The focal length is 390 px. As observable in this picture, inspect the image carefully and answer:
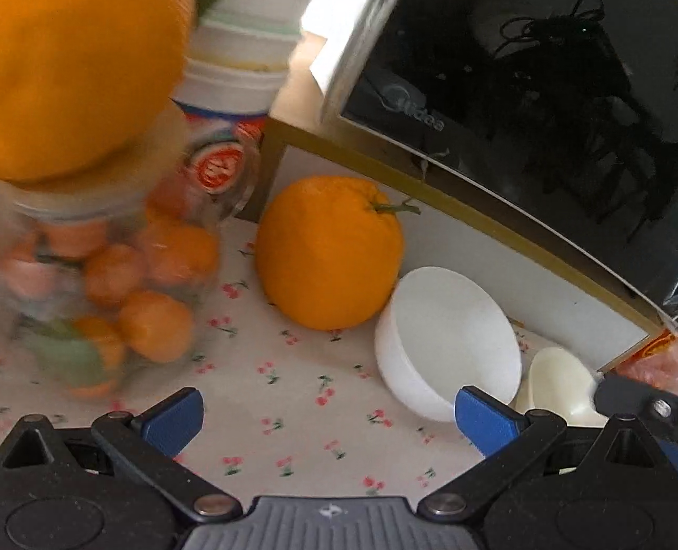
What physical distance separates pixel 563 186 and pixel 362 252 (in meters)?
0.127

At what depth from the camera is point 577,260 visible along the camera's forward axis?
29.8 cm

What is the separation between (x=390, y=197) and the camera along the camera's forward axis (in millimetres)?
266

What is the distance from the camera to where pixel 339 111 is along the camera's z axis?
0.604 ft

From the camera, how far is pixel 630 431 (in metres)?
0.072

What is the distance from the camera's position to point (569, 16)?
0.133 metres

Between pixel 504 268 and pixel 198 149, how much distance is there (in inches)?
9.49

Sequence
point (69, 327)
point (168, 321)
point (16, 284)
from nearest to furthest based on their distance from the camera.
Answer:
1. point (16, 284)
2. point (69, 327)
3. point (168, 321)

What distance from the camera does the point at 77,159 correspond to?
0.080 metres

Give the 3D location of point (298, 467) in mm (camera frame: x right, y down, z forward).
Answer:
(-20, 96, 178)

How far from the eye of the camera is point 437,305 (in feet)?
0.822

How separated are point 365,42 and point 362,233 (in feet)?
0.307

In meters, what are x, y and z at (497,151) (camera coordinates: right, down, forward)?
(0.084, -0.067, 0.190)

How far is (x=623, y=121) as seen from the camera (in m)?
0.165

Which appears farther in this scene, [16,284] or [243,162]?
[243,162]

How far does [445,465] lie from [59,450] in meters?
0.210

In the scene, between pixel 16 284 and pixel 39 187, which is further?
pixel 16 284

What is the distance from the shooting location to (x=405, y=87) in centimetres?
17.2

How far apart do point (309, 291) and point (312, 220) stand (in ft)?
0.119

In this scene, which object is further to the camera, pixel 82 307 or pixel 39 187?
pixel 82 307

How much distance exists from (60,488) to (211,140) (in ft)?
0.549

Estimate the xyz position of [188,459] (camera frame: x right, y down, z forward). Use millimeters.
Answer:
(-70, 84, 157)

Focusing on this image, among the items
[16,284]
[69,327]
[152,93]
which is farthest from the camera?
[69,327]
